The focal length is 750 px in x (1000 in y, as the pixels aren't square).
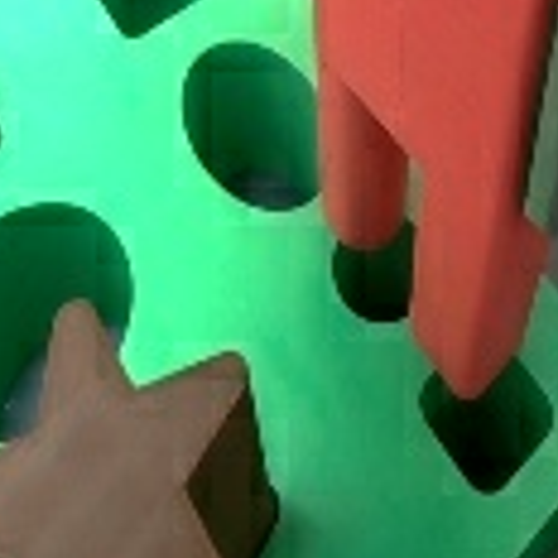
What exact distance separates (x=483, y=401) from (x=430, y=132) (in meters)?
0.088

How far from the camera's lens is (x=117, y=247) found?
214 millimetres

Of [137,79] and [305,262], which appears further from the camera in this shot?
[137,79]

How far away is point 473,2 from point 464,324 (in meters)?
0.062

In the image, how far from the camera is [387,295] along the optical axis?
0.224 metres

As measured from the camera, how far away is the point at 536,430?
0.189 meters

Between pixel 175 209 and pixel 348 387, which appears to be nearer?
pixel 348 387

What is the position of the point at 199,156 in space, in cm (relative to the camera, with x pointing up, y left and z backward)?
(3.1, 2.6, -25.6)

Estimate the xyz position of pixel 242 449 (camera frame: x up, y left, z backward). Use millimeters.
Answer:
(-23, 6, -141)

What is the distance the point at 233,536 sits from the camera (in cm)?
15.2

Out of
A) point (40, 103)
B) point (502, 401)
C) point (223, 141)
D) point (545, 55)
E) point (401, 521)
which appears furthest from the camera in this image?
point (223, 141)

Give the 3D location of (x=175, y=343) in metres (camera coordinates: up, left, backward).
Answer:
(-0.012, 0.025, -0.195)

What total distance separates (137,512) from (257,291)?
8.0 cm

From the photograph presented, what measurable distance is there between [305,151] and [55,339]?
0.419ft

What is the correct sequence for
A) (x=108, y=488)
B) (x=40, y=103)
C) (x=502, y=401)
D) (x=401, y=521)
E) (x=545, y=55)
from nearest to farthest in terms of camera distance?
(x=545, y=55) → (x=108, y=488) → (x=401, y=521) → (x=502, y=401) → (x=40, y=103)

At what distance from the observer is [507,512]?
169mm

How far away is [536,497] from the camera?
169 mm

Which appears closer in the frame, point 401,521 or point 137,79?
point 401,521

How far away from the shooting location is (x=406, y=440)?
17.8 cm

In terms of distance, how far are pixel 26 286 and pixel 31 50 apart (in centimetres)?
5.5

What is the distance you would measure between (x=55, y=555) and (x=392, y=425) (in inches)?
3.28

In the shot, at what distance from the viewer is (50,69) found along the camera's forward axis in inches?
9.36

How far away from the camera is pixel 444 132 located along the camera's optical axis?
131 millimetres
